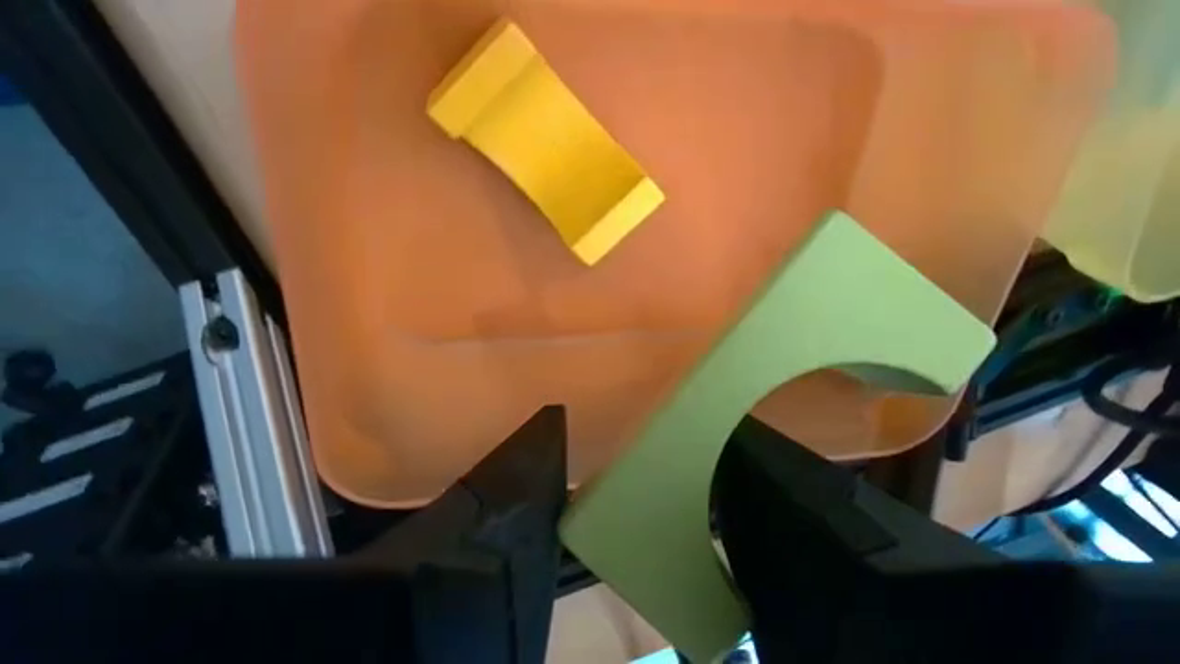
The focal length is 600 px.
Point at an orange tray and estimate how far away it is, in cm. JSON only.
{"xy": [895, 111], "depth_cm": 19.9}
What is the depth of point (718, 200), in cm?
20.5
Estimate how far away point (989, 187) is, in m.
0.165
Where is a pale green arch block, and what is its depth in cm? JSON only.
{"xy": [850, 314], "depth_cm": 8.4}
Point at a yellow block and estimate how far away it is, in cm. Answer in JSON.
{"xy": [502, 104], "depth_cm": 15.0}
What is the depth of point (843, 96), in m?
0.195
